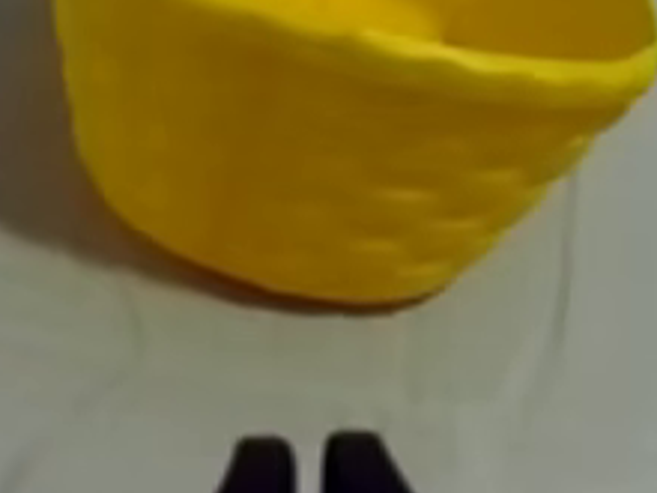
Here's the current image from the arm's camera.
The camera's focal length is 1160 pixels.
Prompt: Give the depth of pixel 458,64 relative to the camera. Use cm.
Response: I'd estimate 29.7 centimeters.

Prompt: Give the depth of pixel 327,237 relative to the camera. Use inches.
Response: 13.8 inches.

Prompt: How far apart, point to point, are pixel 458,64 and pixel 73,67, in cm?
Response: I'd say 12.0 centimeters.

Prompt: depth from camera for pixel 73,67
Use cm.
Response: Pixel 73,67 sits about 34.3 centimeters away.

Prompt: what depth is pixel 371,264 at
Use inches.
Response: Roughly 14.3 inches from the viewpoint.

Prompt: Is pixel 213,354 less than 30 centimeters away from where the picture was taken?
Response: no

